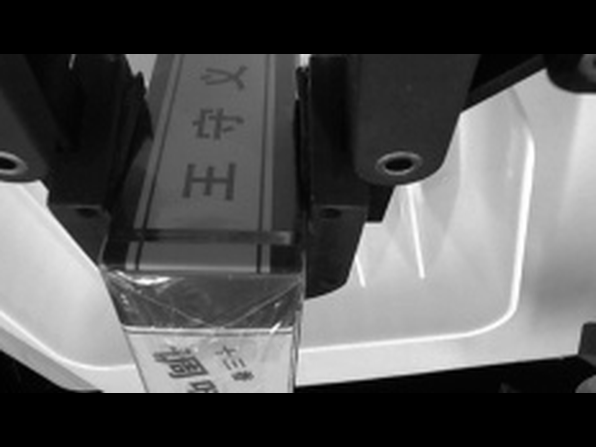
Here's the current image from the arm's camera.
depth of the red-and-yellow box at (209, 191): 72 mm.
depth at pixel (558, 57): 58 mm.
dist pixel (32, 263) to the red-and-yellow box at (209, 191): 239 mm.
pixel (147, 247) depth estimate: 66 mm.
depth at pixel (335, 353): 478 mm.
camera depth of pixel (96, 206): 71 mm.
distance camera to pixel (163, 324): 68 mm.
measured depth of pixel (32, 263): 276 mm.
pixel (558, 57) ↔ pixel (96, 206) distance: 56 mm.
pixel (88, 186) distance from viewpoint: 72 mm.
